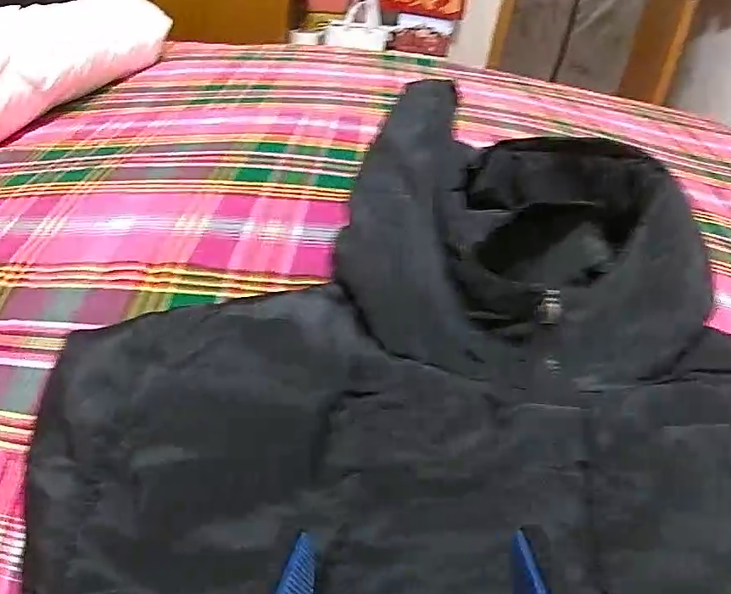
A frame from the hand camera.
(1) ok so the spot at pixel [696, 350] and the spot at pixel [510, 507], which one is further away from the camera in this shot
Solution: The spot at pixel [696, 350]
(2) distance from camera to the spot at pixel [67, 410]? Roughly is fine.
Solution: 18 cm
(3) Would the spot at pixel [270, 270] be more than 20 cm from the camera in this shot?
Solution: Yes
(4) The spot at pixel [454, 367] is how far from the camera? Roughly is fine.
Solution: 25 cm
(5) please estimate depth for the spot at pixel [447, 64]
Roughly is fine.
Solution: 100 cm
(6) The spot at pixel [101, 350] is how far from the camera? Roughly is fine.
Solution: 20 cm
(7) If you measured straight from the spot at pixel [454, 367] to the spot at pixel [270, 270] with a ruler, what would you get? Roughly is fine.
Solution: 17 cm
